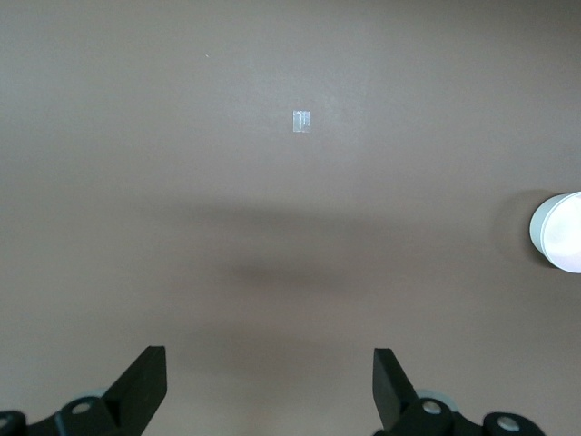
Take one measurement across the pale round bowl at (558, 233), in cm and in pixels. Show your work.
Real size: about 10.6 cm
Opposite edges: (555, 195), (555, 266)
Apparent size = 266 - 195 = 71 px
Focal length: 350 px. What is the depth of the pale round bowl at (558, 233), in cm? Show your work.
Distance = focal length * real size / apparent size = 350 * 10.6 / 71 = 52.3 cm
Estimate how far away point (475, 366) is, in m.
0.59
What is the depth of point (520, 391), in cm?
60.4
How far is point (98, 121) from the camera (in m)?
0.52
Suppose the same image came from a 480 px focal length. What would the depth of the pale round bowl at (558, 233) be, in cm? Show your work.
Distance = focal length * real size / apparent size = 480 * 10.6 / 71 = 71.7 cm
